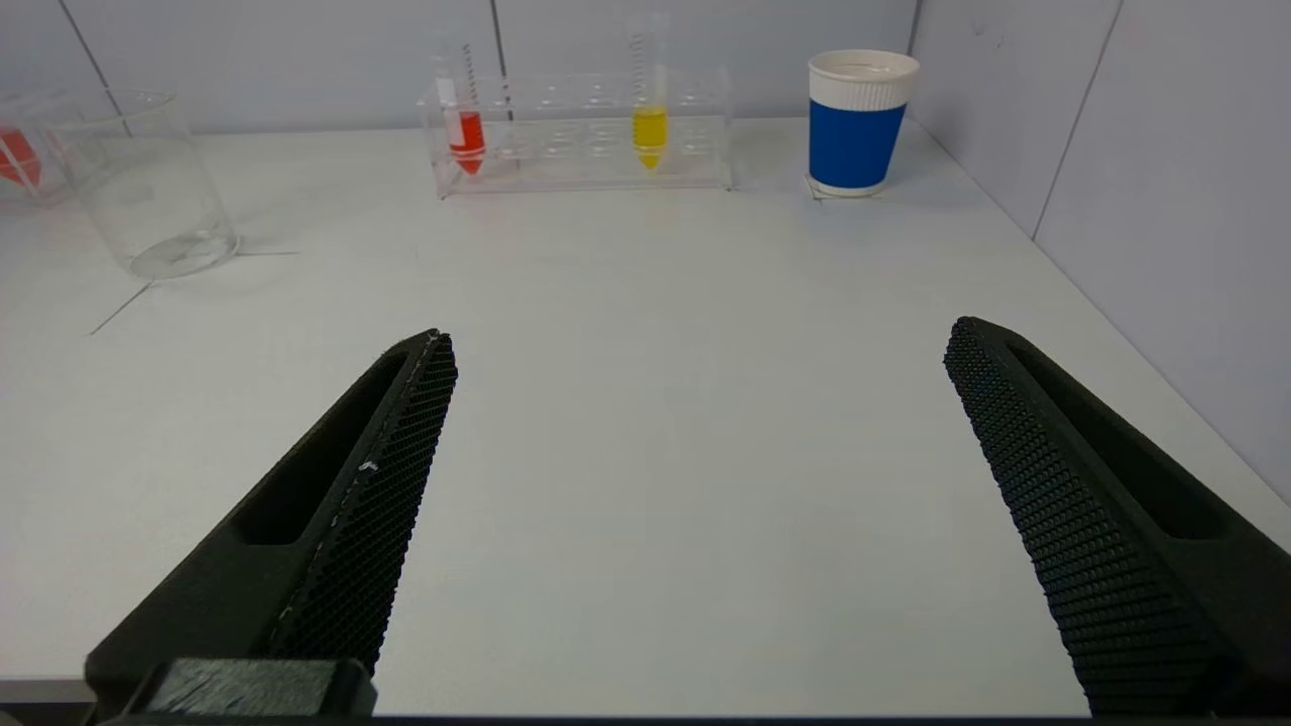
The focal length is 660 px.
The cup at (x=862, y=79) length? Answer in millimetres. 109
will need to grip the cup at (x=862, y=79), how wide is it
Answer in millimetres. 63
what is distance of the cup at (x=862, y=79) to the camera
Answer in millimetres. 439
